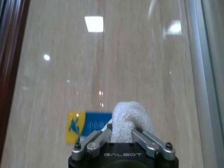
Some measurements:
The segment joining the bunched towel at 128,118 and the point at 66,134 has a length of 235 mm.
Relative to the camera, the point at 100,111 sits at a depth of 366 mm.
The segment joining the point at 183,42 and the point at 25,53 has a length of 474 mm.
The distance from the camera to the bunched towel at 128,118 is 178 mm.
Between the point at 25,53 and the point at 66,134, the more distant from the lens is the point at 25,53.
In camera coordinates, the point at 214,92 has a depth of 346 mm.
